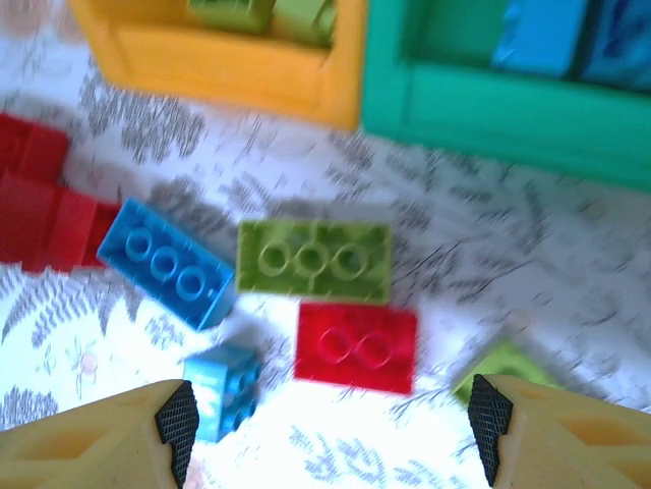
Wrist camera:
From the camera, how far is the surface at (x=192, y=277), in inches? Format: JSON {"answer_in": 6.9}
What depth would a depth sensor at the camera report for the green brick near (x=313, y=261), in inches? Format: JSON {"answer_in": 6.5}
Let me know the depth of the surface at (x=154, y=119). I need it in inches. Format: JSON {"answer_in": 8.2}
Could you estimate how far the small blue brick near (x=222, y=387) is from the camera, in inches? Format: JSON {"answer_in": 6.2}
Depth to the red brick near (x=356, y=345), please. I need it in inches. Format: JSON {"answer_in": 6.2}
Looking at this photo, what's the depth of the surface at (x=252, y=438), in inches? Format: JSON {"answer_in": 7.3}
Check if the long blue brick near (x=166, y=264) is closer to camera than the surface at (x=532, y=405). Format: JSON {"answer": false}
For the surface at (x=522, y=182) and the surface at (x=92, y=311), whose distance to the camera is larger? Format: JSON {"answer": "surface at (x=92, y=311)"}
